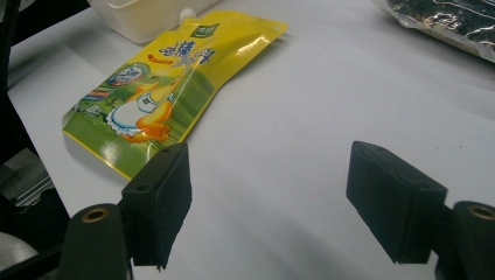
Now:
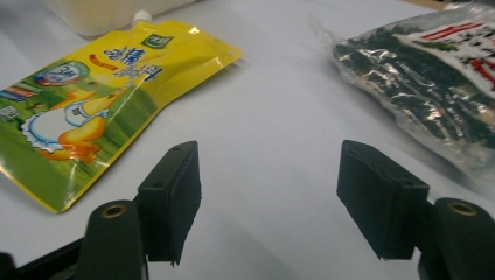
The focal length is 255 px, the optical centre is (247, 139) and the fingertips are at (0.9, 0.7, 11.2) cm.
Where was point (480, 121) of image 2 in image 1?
out of view
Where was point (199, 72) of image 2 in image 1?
[247, 51]
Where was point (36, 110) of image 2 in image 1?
[114, 104]
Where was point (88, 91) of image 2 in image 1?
[152, 84]
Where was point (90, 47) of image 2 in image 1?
[147, 49]
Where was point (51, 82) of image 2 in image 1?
[121, 82]
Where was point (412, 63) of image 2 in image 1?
out of view
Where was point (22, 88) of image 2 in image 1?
[100, 90]
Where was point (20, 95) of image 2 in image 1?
[100, 96]
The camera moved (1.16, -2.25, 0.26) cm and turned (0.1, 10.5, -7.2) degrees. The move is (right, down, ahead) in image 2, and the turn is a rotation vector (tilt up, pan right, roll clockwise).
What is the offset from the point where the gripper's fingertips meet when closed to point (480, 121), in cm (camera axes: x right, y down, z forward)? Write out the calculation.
In image 1: out of view, so can't triangulate
Depth by eye ≈ 16.8 cm
Right of the camera ≈ 15.6 cm
Down from the camera ≈ -1.2 cm
Offset = (right, down, depth) - fingertips = (15.6, -1.2, 16.8) - (0.9, 0.7, 11.2) = (14.7, -1.9, 5.6) cm
Between the fingers? no
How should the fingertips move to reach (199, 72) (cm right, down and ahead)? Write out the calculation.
In image 1: (247, 51)
Lens distortion: small
Without the rotation = (247, 51) rotated by (-0.1, -10.5, 7.2) degrees = (211, 48)
Disparity in y = 48 - 72 = -24 px
Pixels from centre = 48 - 139 = -91 px
Depth = (focal length * move down - pixels from centre * move ahead) / disparity = (255 * (-2.25) - (-91) * 0.26) / (-24) = (-573.75 - (-23.66)) / (-24) = -550.09 / (-24) = 22.9 cm
Right of the camera = (x - centre x) * depth / focal length = (199 - 247) * 22.9 / 255 = -4.3 cm
Down from the camera = (y - centre y) * depth / focal length = (72 - 139) * 22.9 / 255 = -6.0 cm
Offset = (right, down, depth) - fingertips = (-4.3, -6.0, 22.9) - (0.9, 0.7, 11.2) = (-5.2, -6.7, 11.7) cm
Between the fingers? no
